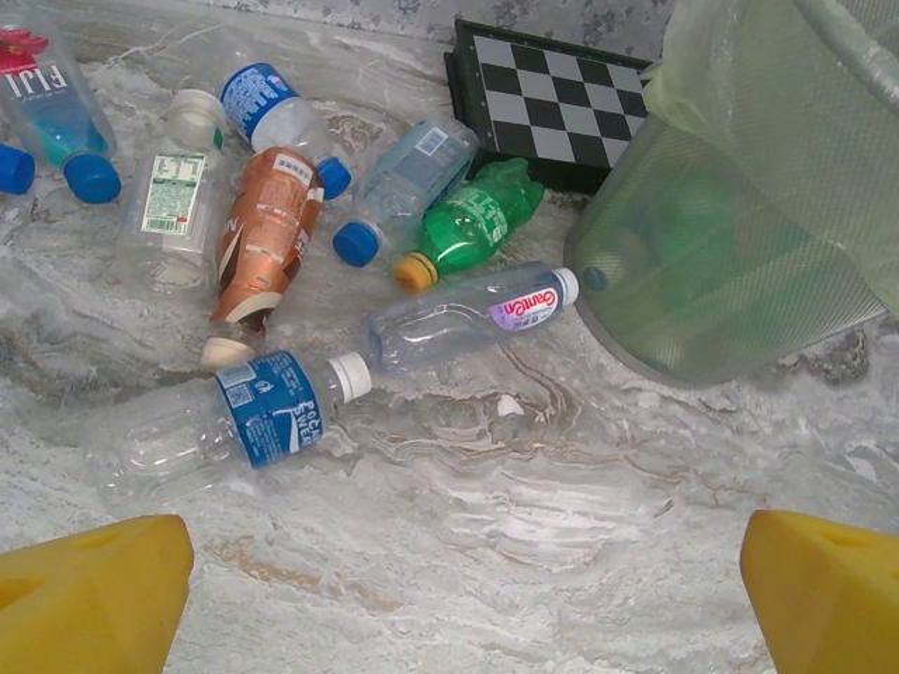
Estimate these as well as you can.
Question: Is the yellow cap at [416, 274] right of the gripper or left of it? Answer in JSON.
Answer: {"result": "left"}

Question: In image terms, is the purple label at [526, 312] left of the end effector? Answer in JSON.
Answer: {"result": false}

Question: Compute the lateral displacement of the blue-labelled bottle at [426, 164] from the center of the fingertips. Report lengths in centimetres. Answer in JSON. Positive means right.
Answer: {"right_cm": -3.0}

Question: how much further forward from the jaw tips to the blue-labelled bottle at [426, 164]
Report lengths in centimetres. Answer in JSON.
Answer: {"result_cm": 39.0}

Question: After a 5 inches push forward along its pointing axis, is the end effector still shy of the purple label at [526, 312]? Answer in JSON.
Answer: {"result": true}

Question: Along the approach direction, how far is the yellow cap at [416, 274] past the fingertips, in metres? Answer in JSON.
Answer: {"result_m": 0.322}

